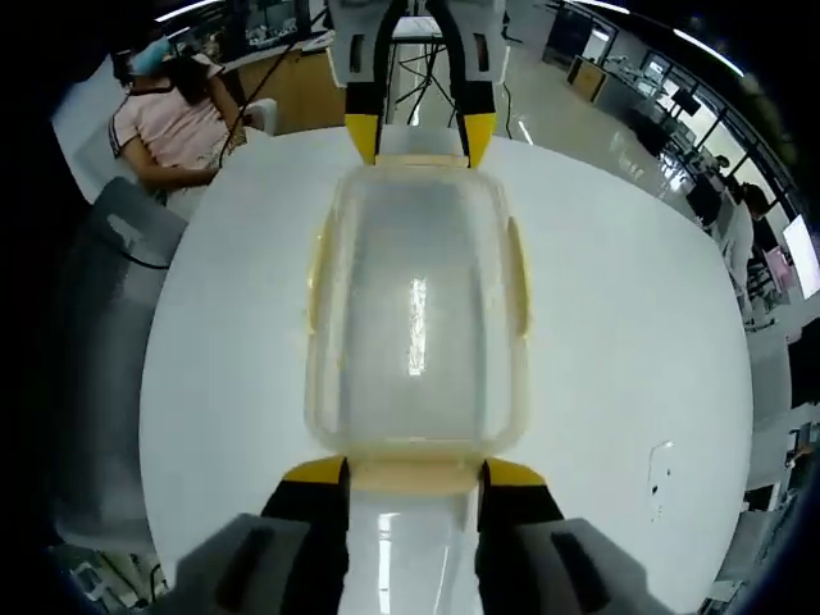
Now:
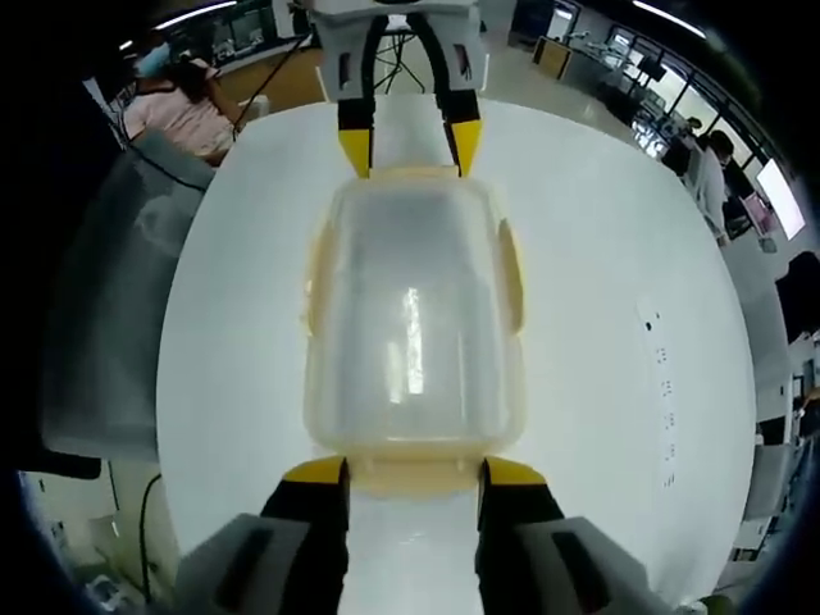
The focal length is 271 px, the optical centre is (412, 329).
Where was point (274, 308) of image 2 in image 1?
[248, 477]
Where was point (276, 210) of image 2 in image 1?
[241, 331]
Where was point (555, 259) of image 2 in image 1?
[582, 435]
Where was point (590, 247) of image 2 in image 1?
[625, 405]
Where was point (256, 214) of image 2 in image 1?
[220, 329]
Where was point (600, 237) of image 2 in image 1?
[639, 385]
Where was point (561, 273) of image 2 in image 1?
[583, 453]
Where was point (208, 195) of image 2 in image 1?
[172, 269]
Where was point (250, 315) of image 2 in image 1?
[224, 475]
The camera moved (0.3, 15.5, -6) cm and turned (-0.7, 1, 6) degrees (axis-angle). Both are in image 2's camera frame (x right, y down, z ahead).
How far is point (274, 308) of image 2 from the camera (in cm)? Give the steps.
Match in image 1: (248, 477)
Lens distortion: too large to triangulate
Depth by eye: about 22.9 cm
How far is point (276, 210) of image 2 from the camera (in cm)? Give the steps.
Match in image 1: (241, 331)
Lens distortion: too large to triangulate
Depth by eye: about 26.6 cm
